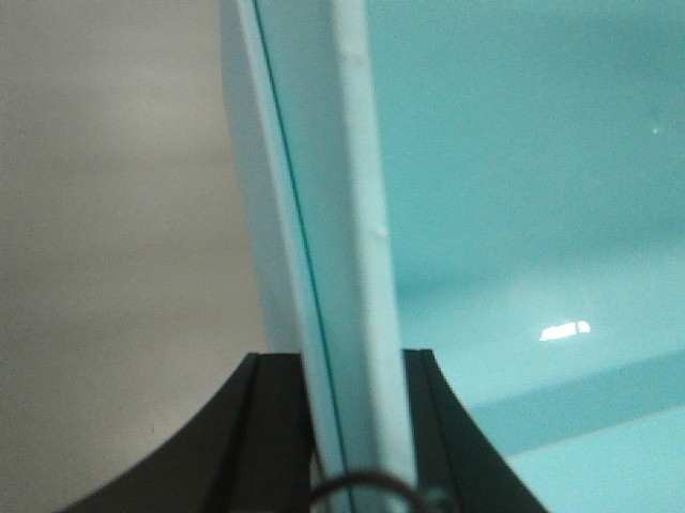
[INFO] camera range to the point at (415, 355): 3.9 inches
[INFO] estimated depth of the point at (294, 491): 2.7 inches
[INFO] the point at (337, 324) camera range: 3.5 inches
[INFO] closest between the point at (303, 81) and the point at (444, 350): The point at (303, 81)
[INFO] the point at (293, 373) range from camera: 3.8 inches
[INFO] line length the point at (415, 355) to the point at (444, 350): 5.6 inches
